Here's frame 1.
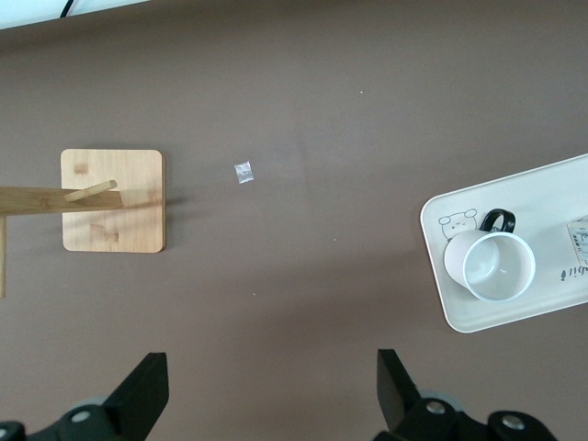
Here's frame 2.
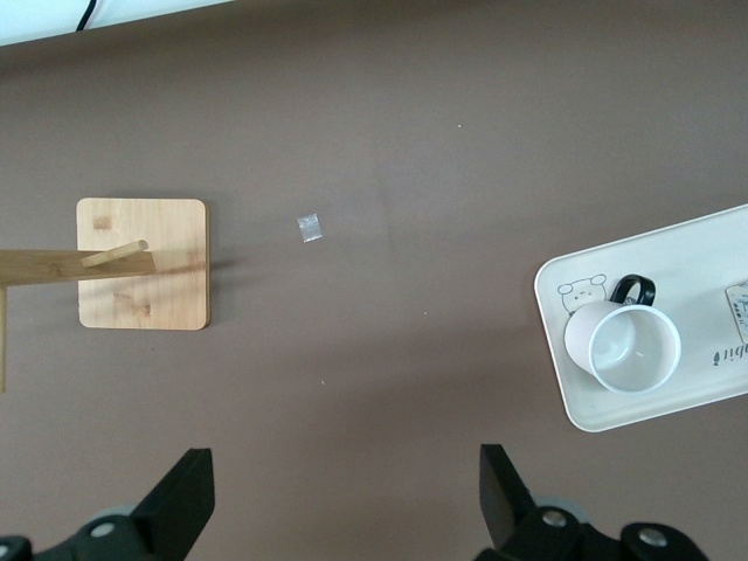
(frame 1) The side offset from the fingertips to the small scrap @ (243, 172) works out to 7 cm left.
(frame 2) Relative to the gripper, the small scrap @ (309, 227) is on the left.
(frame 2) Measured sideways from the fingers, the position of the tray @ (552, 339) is 22 cm right.
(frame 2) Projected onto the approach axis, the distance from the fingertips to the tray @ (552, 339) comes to 38 cm.
